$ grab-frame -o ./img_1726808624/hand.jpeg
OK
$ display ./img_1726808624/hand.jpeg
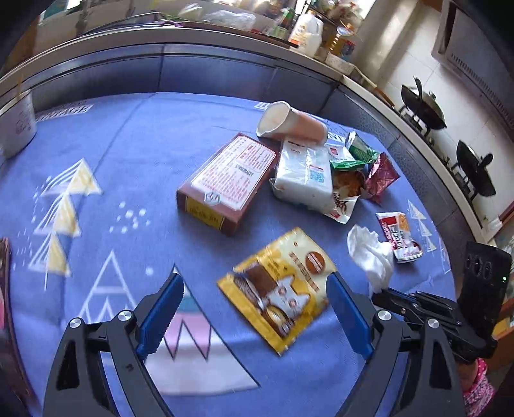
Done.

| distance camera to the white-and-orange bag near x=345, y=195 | 9.4 in |
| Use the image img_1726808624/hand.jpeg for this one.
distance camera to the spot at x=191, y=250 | 6.2 in |
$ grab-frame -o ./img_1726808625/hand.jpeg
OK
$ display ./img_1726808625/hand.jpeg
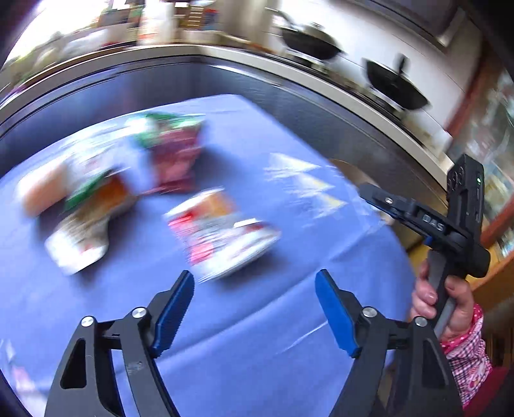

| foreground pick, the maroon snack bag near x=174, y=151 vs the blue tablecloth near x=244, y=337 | the blue tablecloth |
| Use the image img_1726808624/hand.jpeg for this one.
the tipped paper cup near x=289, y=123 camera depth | 8.7 in |
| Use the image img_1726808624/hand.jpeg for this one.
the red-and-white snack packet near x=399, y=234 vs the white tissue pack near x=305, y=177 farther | the red-and-white snack packet |
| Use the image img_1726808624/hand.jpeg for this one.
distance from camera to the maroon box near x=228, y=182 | 6.8 in |
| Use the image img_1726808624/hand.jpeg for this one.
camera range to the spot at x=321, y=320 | 6.2 in |
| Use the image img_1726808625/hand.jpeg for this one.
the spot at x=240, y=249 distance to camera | 7.0 in |
